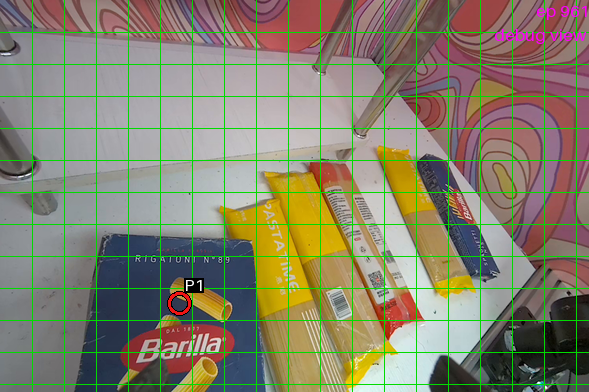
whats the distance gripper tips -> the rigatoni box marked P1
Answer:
That's about 7.4in.
